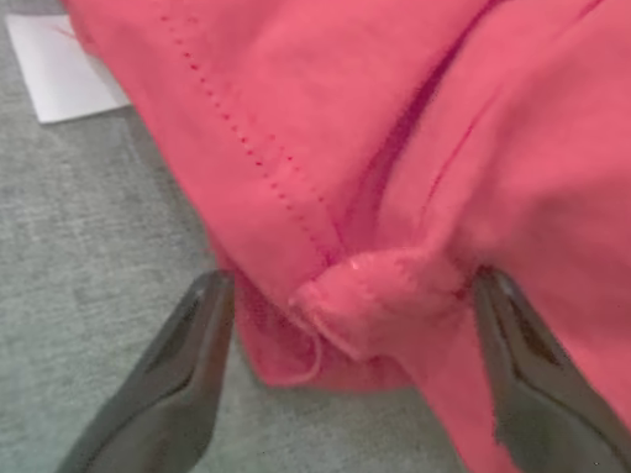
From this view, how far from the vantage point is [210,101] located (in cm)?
11.2

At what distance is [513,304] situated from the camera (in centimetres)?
9.2

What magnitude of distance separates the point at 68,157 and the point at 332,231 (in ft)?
0.185

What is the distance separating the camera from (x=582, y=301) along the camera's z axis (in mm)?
100

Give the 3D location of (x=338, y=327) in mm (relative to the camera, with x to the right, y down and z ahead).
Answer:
(4, 15, 100)

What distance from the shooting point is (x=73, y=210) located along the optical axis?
11.9cm

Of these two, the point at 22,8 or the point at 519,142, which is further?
the point at 22,8

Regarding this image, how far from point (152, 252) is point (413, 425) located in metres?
0.063

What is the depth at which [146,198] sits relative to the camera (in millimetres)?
124

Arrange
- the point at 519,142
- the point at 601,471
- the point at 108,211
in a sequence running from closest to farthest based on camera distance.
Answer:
the point at 601,471
the point at 519,142
the point at 108,211

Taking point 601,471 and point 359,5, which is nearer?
point 601,471

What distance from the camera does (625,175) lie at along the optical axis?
93 mm

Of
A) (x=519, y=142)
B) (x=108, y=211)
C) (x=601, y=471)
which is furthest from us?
(x=108, y=211)

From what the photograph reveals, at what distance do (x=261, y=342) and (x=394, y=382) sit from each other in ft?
0.093

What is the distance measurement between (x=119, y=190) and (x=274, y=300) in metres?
0.040

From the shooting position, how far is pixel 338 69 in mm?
113

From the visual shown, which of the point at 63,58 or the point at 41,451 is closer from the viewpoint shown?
the point at 41,451

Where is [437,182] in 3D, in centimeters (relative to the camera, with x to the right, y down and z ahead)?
(2.0, -0.9, 10.0)

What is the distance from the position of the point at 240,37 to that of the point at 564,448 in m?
0.091

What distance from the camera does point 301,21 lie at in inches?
4.65

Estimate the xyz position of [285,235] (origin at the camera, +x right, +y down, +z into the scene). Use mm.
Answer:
(-5, 0, 107)

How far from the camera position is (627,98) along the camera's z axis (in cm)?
9.9

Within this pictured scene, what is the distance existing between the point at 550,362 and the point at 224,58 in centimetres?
8.0
